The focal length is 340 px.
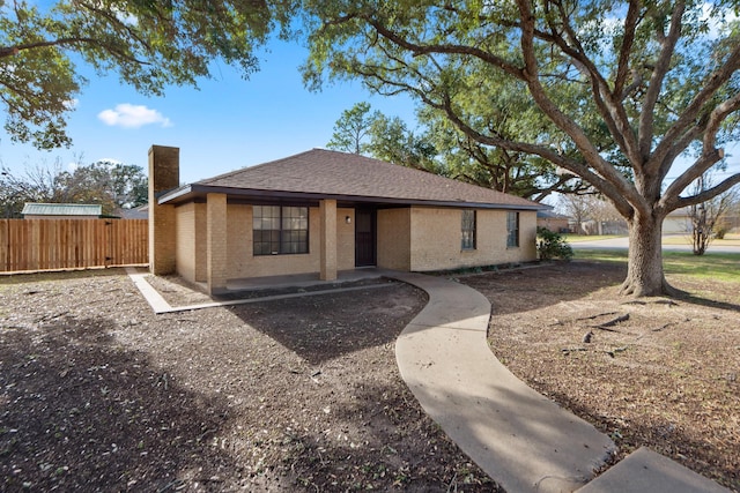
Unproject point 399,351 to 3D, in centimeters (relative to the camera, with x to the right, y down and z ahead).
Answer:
(42, 148, 476)

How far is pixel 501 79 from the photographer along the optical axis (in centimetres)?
1039

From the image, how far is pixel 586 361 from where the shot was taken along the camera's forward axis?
445 cm

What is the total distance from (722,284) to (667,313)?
18.5 feet

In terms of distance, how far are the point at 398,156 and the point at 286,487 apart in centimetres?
2580

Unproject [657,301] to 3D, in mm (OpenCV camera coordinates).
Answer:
(6546, 1264, 7691)

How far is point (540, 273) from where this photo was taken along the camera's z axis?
1296cm

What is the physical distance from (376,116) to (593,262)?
18405 millimetres

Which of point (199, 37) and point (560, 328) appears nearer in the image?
point (560, 328)

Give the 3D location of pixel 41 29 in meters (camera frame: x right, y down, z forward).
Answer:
(-9.88, -6.53, 10.14)

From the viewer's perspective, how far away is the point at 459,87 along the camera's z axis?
10.8 metres

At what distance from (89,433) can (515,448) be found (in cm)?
361

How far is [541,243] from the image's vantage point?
692 inches

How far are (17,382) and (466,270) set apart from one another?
1192cm

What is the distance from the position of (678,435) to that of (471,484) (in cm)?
200

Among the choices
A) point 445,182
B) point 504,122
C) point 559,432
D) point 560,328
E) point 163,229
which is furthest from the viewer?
point 504,122

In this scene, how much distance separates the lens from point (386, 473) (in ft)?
8.07

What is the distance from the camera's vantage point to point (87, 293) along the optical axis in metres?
8.64

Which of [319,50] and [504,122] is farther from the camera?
[504,122]

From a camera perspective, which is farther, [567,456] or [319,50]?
[319,50]

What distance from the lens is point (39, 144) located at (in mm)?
12547

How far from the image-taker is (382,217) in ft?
42.2

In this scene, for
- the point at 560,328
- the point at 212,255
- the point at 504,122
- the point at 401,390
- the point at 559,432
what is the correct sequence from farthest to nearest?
the point at 504,122 > the point at 212,255 > the point at 560,328 > the point at 401,390 > the point at 559,432
